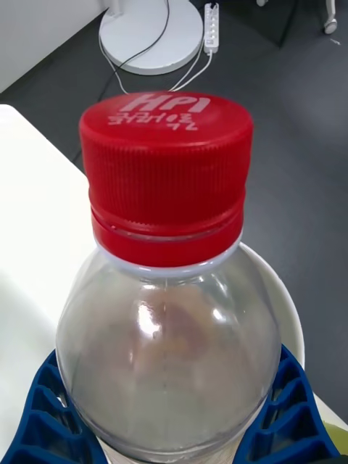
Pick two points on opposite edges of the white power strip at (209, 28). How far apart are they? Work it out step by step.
Actual span ≈ 7.7 cm
Endpoints: (204, 28), (218, 28)
Span in pixels = 218 − 204 = 14 px
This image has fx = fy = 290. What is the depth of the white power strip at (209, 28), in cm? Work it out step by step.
Depth = focal length × actual span ÷ span in pixels = 290 × 7.7 ÷ 14 = 159.5 cm
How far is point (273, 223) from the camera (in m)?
1.247
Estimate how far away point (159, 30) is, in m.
1.579
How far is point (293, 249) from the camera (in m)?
1.203
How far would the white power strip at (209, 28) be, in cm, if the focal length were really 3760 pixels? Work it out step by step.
Depth = focal length × actual span ÷ span in pixels = 3760 × 7.7 ÷ 14 = 2068.0 cm
